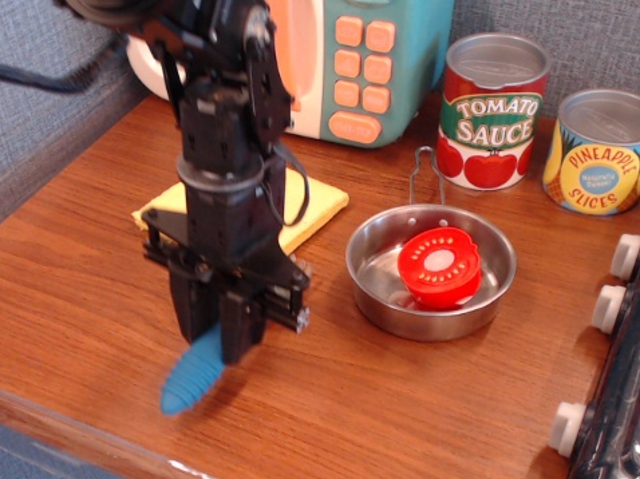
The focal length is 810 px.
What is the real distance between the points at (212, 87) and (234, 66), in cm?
3.4
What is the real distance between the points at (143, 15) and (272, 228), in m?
0.16
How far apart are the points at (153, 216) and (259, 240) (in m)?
0.06
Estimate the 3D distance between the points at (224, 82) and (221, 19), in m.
0.06
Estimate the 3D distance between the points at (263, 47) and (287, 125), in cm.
5.4
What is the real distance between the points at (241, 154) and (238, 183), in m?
0.01
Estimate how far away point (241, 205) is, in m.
0.38
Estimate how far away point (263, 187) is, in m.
0.39
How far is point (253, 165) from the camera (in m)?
0.37
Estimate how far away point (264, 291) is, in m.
0.40
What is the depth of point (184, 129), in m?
0.36
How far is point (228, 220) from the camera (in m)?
0.38
